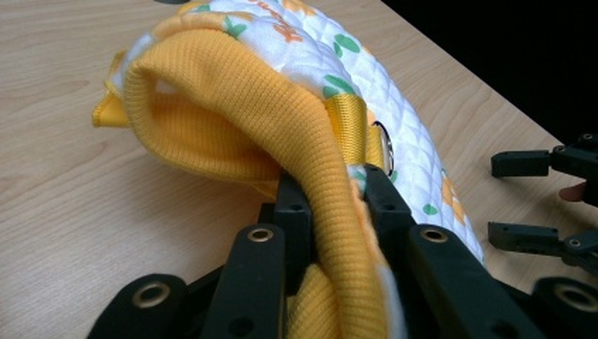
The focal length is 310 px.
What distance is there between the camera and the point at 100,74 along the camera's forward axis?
0.22 metres

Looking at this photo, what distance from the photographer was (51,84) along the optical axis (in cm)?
20.9

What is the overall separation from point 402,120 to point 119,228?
0.534ft

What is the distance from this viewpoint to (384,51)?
0.34 meters

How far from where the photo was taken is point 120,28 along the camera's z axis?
0.26 m

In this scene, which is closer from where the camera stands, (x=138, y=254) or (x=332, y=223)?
(x=332, y=223)

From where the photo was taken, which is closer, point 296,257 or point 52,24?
point 296,257

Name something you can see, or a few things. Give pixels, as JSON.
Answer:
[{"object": "metal ring", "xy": [384, 141]}]

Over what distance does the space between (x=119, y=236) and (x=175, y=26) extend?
0.13 metres

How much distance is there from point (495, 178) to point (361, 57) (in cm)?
19.6

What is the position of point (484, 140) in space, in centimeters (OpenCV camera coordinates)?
(18.1, -2.9, 29.8)

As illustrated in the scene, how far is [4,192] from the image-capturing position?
0.17 meters

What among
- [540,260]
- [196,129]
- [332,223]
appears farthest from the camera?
[540,260]

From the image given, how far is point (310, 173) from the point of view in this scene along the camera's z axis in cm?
8.3

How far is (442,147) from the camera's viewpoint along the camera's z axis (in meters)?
0.28

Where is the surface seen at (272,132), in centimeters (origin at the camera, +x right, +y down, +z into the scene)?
(-0.7, -1.1, 8.6)

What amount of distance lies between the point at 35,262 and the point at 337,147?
0.17 meters

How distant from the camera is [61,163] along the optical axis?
0.596 feet
